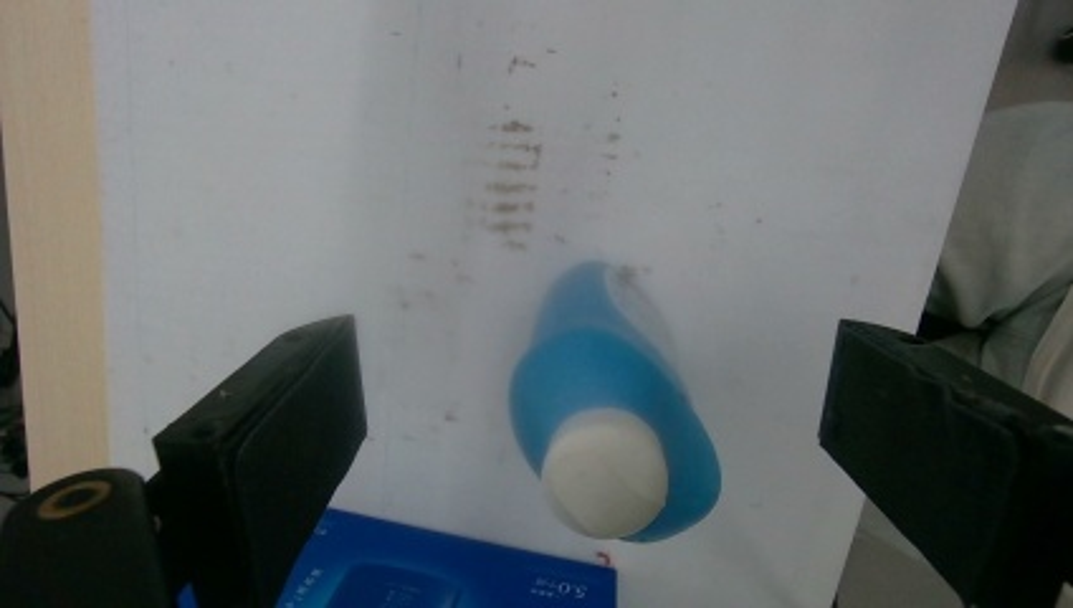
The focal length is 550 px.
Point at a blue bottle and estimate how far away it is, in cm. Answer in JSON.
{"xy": [608, 429], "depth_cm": 14.1}
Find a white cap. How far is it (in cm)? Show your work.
Position in the image: (606, 464)
Edges: (604, 409), (604, 538)
Size in the image = 538 - 409 = 129 px
Physical size: about 3.2 cm
Distance from the camera = focal length * physical size / size in the image = 550 * 3.2 / 129 = 13.6 cm
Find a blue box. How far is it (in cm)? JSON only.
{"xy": [373, 563], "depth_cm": 32.7}
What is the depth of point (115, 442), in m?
0.387
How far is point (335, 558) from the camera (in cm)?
32.7
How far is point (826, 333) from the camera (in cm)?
31.0
